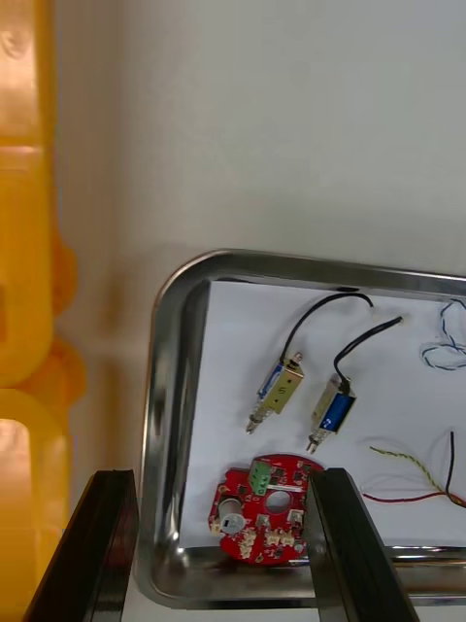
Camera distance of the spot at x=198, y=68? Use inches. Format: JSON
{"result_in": 7.1}
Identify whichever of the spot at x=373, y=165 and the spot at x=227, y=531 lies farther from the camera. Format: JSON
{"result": "spot at x=227, y=531"}
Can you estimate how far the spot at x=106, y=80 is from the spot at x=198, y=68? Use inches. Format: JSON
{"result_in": 1.7}
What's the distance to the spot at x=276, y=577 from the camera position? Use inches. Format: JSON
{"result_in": 11.1}
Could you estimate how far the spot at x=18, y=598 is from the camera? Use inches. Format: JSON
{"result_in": 7.7}
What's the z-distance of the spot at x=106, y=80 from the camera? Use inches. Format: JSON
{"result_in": 7.0}
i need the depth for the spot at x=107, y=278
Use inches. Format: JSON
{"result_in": 8.2}
